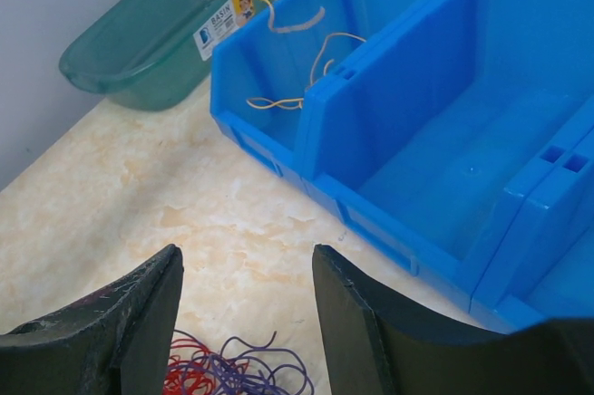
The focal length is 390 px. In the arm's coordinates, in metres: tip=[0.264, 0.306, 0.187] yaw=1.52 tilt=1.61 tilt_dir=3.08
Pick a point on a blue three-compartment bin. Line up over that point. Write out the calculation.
Blue three-compartment bin: at (461, 140)
Going straight down, the gripper lands at: (338, 385)
Offset right in the picture ≈ 0.142 m
Offset up in the picture ≈ 0.188 m
Picture right, in the arm's axes = (cos(yaw), sin(yaw)) = (cos(1.52), sin(1.52)) = (0.051, 0.999)
Picture up, in the arm's axes = (-sin(yaw), cos(yaw)) = (-0.999, 0.051)
Move = offset right * picture right + offset up * picture up = 0.142 * (0.051, 0.999) + 0.188 * (-0.999, 0.051) = (-0.181, 0.151) m
Goal = tip + move = (0.264, 0.306) + (-0.181, 0.151) = (0.083, 0.457) m
Distance to move = sqrt((-0.181)^2 + 0.151^2) = 0.236 m
Lined up before moving (within 0.02 m)? 0.236 >= 0.02, so no
